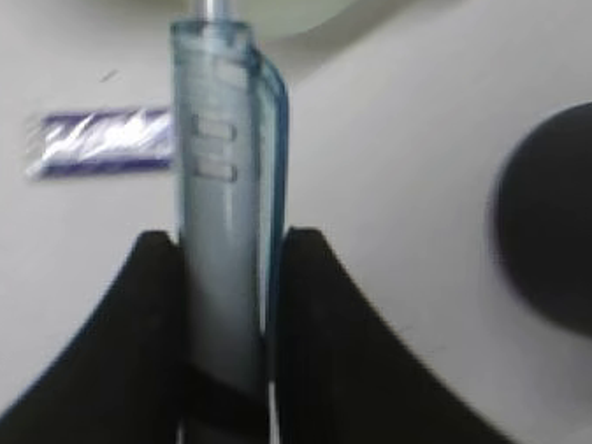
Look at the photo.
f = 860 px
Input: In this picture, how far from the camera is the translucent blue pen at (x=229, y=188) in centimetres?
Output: 10.7
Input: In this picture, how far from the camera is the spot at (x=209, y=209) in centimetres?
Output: 10.7
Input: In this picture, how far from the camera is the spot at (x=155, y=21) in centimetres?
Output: 26.5
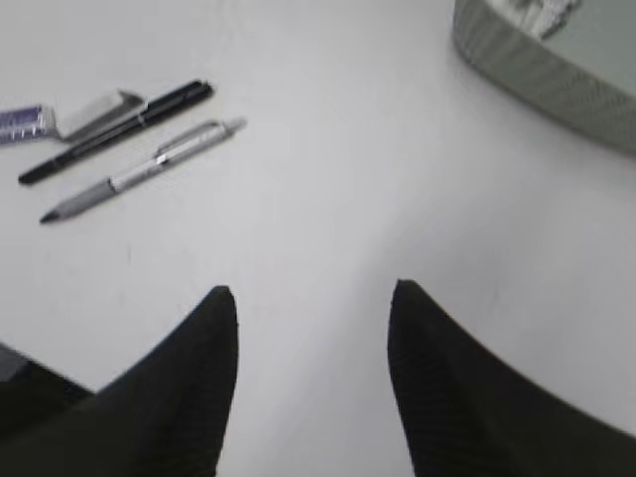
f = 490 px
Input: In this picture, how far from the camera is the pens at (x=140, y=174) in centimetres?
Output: 31.4
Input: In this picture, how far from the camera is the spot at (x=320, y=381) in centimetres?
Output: 31.8
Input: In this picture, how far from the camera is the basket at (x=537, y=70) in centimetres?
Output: 24.9
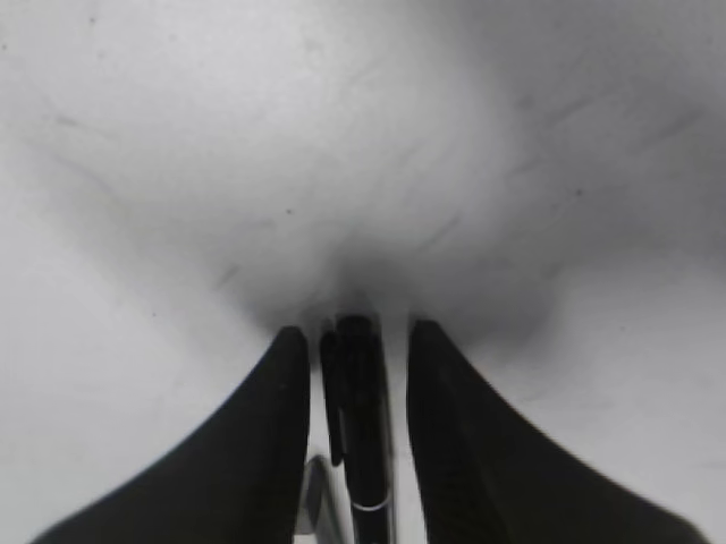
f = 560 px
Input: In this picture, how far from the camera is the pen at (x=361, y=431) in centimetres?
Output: 12.5
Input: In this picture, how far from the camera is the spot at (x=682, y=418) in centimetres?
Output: 12.6
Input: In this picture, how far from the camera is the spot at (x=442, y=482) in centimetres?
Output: 8.5
